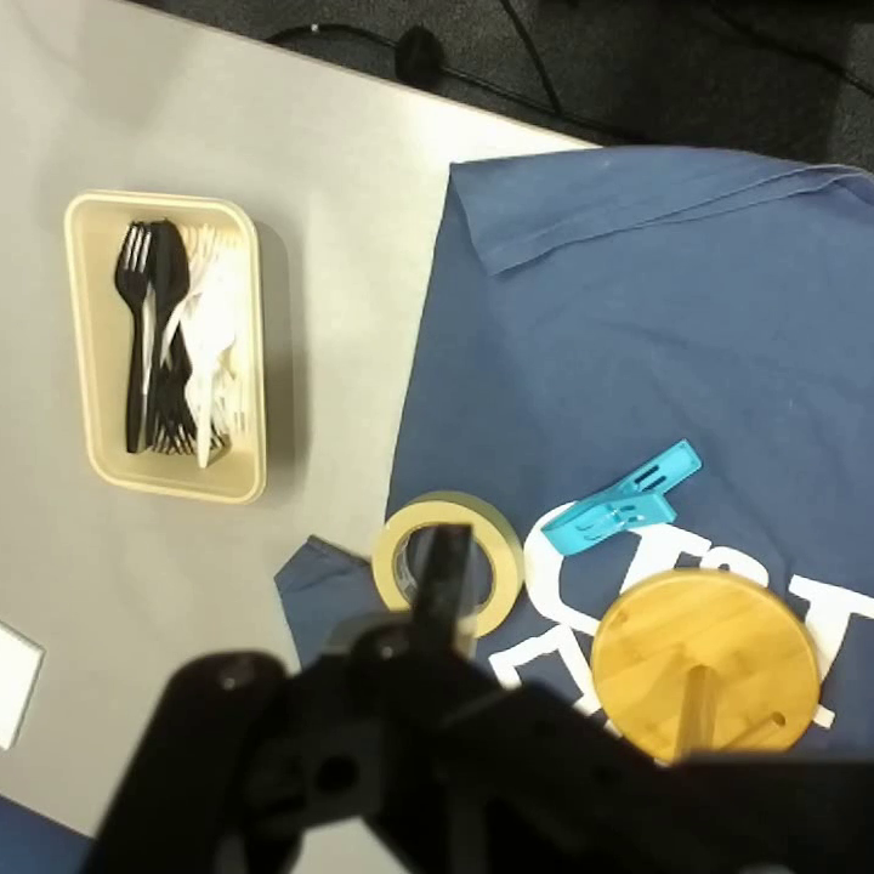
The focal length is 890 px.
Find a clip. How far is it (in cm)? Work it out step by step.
Position in the image: (619, 501)
Edge pixels: (557, 549), (699, 468)
Size in pixels = √((699 - 557)² + (549 - 468)²) = 163 px
Physical size ≈ 12.0 cm
Distance from the camera = focal length · physical size / size in pixels = 890 · 12.0 / 163 = 65.5 cm
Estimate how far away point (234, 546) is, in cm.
74.4
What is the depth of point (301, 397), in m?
0.684
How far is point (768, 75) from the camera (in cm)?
122.0
